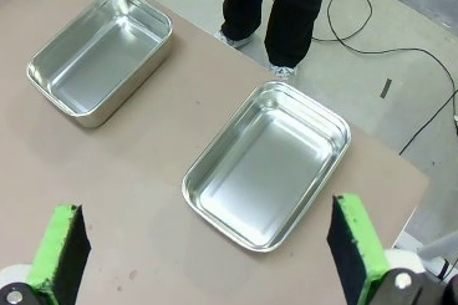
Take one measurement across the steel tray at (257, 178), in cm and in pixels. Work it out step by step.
Physical size: about 13.3 cm
Edge pixels: (224, 129), (313, 200)
Size in pixels = sqrt((313 - 224)^2 + (200 - 129)^2) = 114 px
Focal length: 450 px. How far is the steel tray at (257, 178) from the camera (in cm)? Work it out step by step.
Distance from the camera = focal length * physical size / size in pixels = 450 * 13.3 / 114 = 52.5 cm
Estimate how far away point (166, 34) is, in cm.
58.4
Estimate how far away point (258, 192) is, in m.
0.529
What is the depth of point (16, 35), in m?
0.678
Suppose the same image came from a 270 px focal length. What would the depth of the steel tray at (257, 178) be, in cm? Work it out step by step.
Distance from the camera = focal length * physical size / size in pixels = 270 * 13.3 / 114 = 31.5 cm
